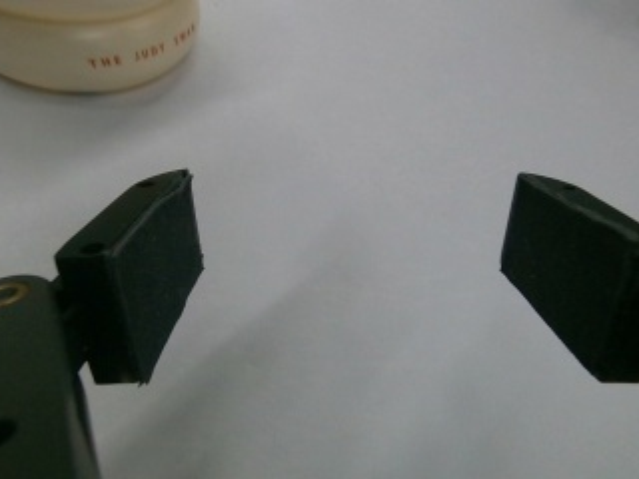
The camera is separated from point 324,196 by 0.19 m.
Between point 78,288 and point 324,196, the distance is 0.12 m.
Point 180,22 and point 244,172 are 0.07 m apart.
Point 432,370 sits 0.15 m from the camera.
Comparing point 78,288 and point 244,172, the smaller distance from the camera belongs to point 78,288.
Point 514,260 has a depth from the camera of 0.11 m.
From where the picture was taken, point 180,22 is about 0.19 m away.
